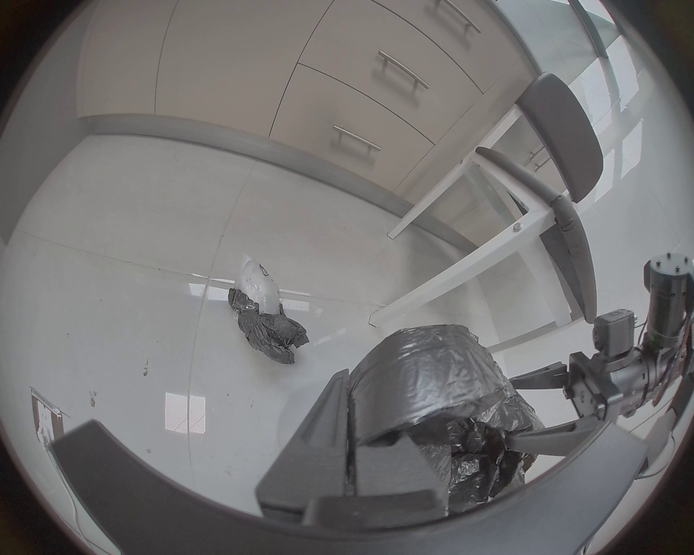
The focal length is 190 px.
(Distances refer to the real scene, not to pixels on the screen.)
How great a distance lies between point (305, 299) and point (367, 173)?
46.0 centimetres

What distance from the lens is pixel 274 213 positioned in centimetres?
46.7

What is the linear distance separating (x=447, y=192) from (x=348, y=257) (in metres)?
0.499

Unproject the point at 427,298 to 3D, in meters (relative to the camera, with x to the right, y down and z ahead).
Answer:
(0.150, 0.039, 0.335)

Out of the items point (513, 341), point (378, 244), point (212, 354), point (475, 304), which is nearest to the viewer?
point (212, 354)

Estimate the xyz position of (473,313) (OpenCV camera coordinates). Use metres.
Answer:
(0.613, 0.170, 0.798)

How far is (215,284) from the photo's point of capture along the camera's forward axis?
31.4 centimetres

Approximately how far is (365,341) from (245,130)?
65.3cm

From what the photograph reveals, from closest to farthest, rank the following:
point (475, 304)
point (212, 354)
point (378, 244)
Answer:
point (212, 354), point (378, 244), point (475, 304)

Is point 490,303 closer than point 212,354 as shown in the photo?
No

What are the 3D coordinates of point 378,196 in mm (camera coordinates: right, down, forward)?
(128, -332, 717)

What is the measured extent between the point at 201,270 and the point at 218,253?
0.171 ft

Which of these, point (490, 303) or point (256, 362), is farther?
point (490, 303)

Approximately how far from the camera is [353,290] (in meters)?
0.484

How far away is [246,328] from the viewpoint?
0.246 metres

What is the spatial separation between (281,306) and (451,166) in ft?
2.255

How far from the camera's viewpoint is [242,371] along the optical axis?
0.902 feet

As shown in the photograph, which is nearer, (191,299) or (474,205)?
(191,299)

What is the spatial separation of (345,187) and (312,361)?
61.3 centimetres

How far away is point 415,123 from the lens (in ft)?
1.383

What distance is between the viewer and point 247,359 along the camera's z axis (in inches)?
11.35

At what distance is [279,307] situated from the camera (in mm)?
324

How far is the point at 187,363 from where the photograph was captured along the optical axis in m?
0.231
